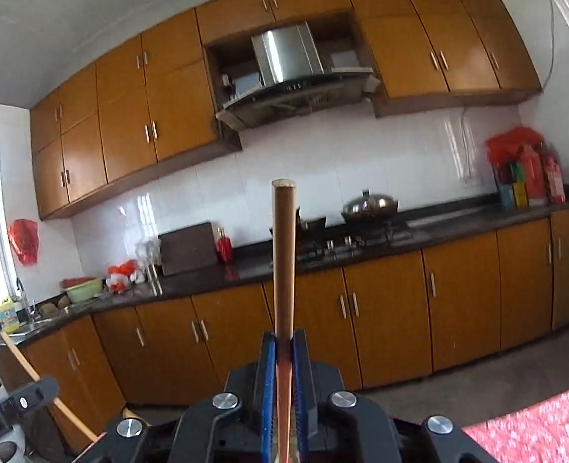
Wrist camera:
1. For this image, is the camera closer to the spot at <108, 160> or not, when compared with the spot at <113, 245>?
Yes.
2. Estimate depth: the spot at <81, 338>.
1.43 m.
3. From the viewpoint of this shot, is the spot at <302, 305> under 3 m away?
Yes.
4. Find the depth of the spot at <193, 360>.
1.48 m.
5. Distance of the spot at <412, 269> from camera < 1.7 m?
Yes.
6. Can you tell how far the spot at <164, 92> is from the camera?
1.57 m.
